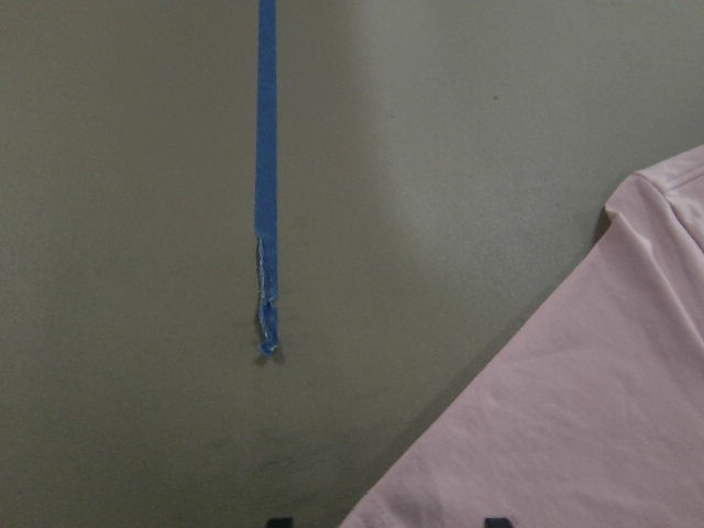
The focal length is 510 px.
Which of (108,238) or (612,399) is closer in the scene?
(612,399)

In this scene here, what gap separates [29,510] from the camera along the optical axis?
6.61 inches

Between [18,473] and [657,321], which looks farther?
[657,321]

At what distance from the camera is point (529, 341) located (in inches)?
8.12

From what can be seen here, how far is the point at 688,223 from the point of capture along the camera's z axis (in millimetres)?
237

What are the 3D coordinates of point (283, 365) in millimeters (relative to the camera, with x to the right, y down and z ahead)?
(-27, 38, 196)

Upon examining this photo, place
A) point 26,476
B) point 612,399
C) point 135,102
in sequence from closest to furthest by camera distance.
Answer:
point 26,476
point 612,399
point 135,102

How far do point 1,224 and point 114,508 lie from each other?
131 millimetres

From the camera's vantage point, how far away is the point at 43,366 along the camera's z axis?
19.1 centimetres

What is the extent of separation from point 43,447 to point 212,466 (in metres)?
0.06

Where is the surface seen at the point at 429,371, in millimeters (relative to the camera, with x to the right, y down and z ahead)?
(30, 41, 199)

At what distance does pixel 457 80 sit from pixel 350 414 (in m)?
0.19

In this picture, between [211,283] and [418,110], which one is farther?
[418,110]

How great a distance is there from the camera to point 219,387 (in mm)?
191

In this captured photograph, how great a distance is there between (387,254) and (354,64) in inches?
4.72

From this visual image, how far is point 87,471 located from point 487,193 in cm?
19.9

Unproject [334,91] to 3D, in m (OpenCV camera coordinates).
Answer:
(-0.009, -0.092, 0.268)

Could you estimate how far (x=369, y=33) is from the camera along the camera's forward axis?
0.29m

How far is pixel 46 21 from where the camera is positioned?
283mm

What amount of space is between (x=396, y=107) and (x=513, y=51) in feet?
0.28

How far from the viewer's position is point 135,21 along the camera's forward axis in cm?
28.6

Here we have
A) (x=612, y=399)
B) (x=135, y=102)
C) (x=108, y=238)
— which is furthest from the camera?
(x=135, y=102)

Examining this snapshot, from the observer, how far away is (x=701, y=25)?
315 millimetres
